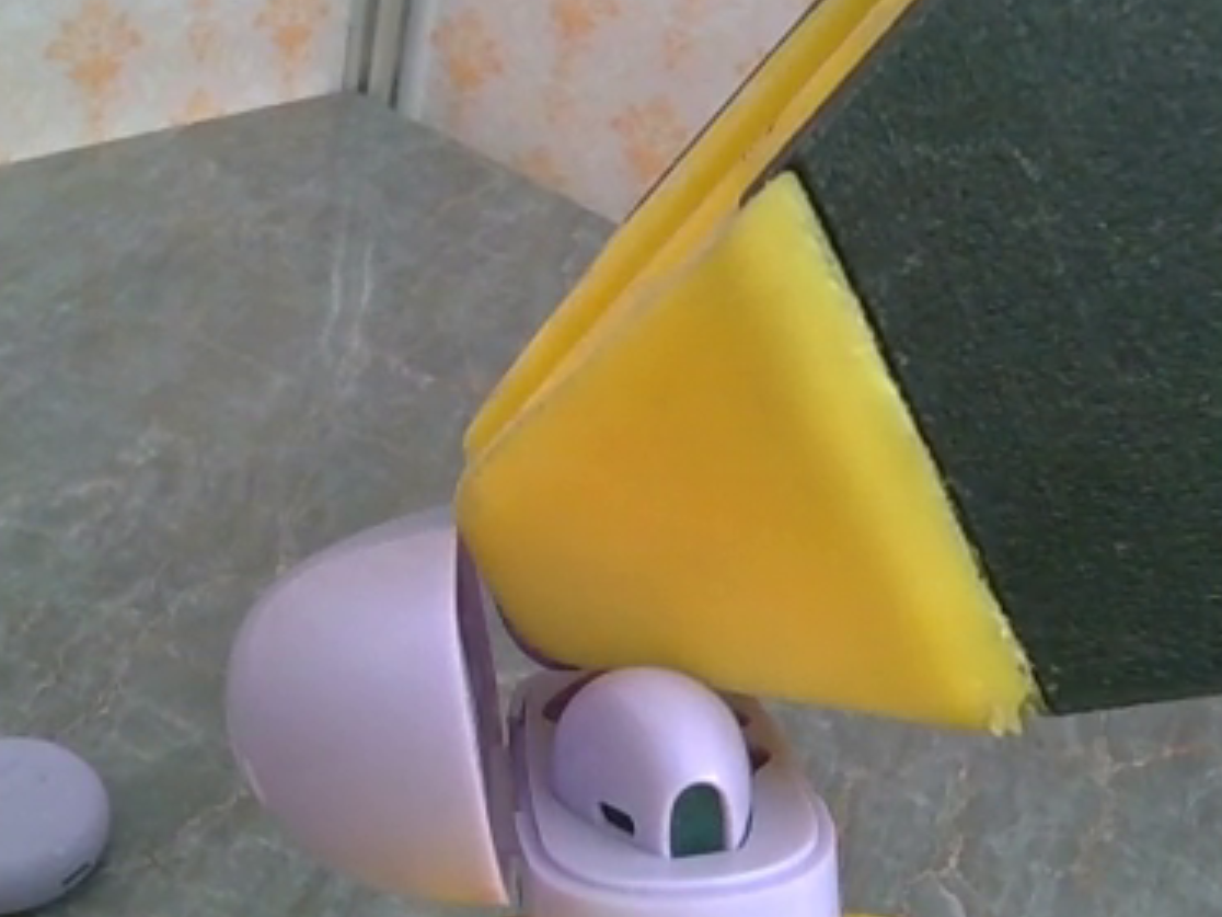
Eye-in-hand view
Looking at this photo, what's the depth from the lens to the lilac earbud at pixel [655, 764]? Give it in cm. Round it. About 8 cm
